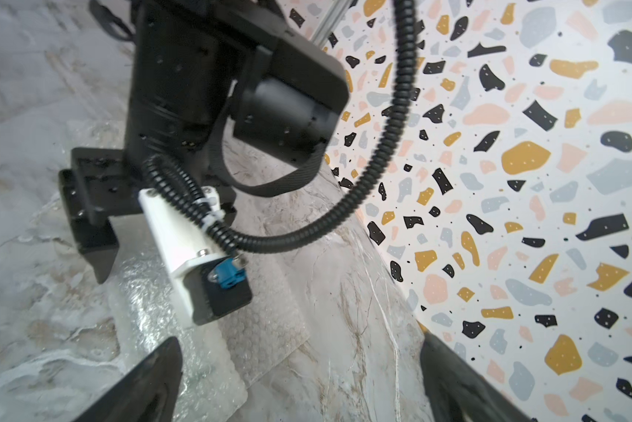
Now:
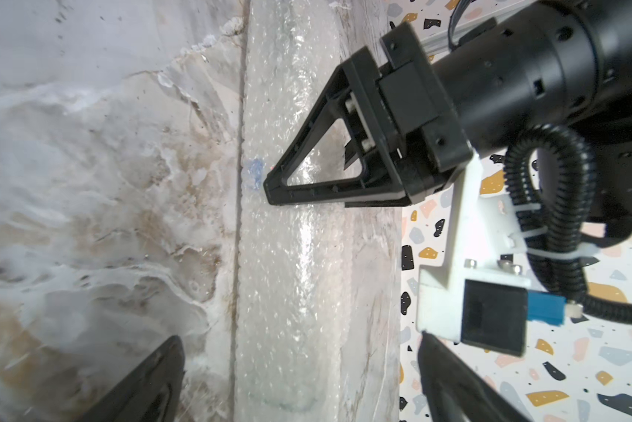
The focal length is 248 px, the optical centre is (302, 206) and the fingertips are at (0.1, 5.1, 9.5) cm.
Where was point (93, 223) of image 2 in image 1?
out of view
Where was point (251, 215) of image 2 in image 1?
[128, 286]
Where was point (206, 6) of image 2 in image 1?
[47, 178]
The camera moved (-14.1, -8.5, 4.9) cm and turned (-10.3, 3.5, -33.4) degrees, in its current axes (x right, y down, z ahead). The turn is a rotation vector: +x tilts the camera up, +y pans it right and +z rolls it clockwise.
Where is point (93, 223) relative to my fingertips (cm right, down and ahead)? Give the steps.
Same point in image 1: out of view, so can't triangulate
Depth ≈ 11.5 cm
Right of the camera = (x - centre x) · depth / focal length = (93 - 302) · 11.5 / 248 = -9.7 cm
Down from the camera = (y - centre y) · depth / focal length = (223 - 206) · 11.5 / 248 = 0.8 cm
Offset = (right, down, depth) - fingertips = (-9.7, 0.8, 11.5) - (0.1, 5.1, 9.5) = (-9.8, -4.3, 2.0) cm
Between the fingers? no
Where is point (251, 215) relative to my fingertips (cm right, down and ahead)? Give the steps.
Same point in image 1: (128, 286)
Lens distortion: small
Without the rotation = (128, 286) rotated by (10.3, -3.5, 33.4) degrees = (102, 128)
Disparity in x = 102 - 251 = -149 px
Pixels from centre = 102 - 302 = -200 px
Depth = (focal length · move right - pixels from centre · move ahead) / disparity = (248 · (-14.1) - (-200) · 4.9) / (-149) = (-3496.8 - (-980)) / (-149) = -2516.8 / (-149) = 16.9 cm
Right of the camera = (x - centre x) · depth / focal length = (251 - 302) · 16.9 / 248 = -3.5 cm
Down from the camera = (y - centre y) · depth / focal length = (215 - 206) · 16.9 / 248 = 0.6 cm
Offset = (right, down, depth) - fingertips = (-3.5, 0.6, 16.9) - (0.1, 5.1, 9.5) = (-3.6, -4.5, 7.4) cm
Between the fingers? no
